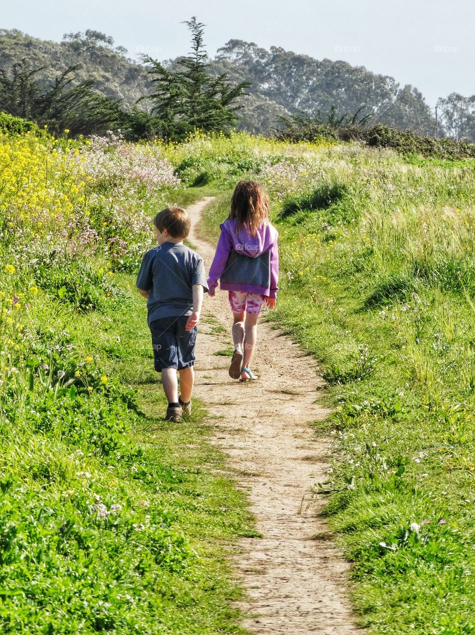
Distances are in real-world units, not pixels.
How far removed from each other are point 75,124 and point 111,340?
970 inches

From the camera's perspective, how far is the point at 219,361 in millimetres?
8180

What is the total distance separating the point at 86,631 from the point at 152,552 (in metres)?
0.86

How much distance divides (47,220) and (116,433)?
566 cm

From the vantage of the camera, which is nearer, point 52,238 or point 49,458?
point 49,458

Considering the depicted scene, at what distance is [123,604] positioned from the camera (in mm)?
2916

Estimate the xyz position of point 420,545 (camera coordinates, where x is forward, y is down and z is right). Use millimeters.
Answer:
(3549, 1178, 941)

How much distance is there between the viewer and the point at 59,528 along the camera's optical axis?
323 cm

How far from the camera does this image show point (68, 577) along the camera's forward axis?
290 centimetres

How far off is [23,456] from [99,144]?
17091mm

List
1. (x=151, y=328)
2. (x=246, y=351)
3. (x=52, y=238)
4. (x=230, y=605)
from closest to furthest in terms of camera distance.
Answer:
(x=230, y=605) → (x=151, y=328) → (x=246, y=351) → (x=52, y=238)

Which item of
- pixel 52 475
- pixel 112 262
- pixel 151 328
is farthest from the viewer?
pixel 112 262

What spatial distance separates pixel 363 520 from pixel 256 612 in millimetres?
1058

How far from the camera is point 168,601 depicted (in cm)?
319

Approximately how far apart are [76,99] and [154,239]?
2198 cm

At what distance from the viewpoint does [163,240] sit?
19.5 feet

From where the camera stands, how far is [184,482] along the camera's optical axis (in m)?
4.62

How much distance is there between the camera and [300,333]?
354 inches

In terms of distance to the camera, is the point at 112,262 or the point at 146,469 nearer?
the point at 146,469

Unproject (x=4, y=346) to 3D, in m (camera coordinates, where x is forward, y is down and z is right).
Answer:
(5.39, 0.22, -1.83)

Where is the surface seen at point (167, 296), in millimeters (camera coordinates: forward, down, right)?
(5820, -174, -592)

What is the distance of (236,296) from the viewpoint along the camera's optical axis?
23.4 feet

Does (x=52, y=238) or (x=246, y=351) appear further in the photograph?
(x=52, y=238)
